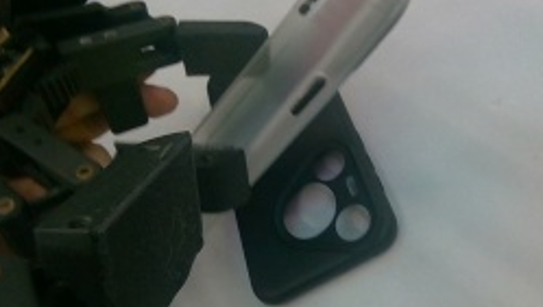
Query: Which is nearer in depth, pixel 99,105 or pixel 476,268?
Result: Pixel 476,268.
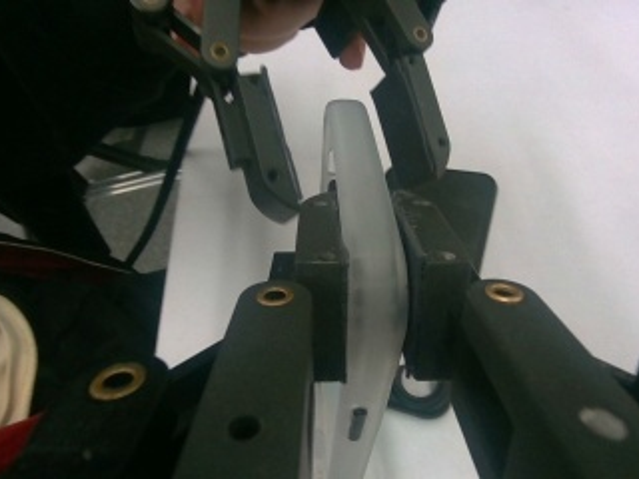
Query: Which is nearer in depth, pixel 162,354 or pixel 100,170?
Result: Pixel 162,354.
